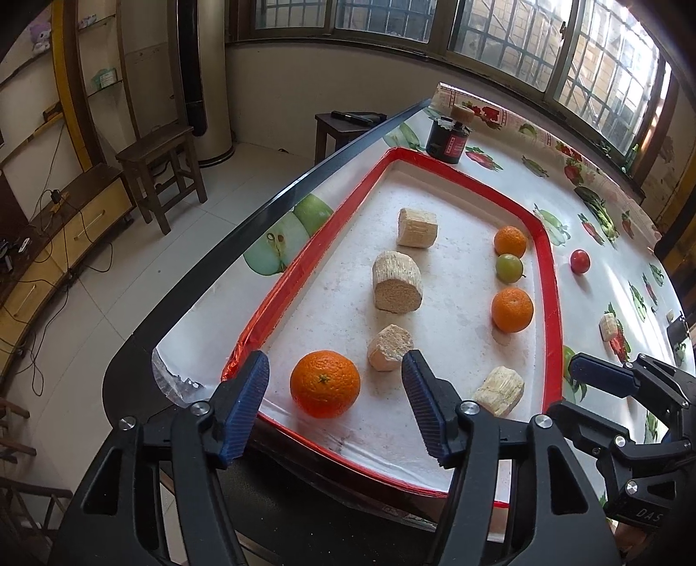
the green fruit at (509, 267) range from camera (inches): 8
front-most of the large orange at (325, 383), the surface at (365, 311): large orange at (325, 383)
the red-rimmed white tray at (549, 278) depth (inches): 8
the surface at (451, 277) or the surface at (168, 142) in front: surface at (451, 277)
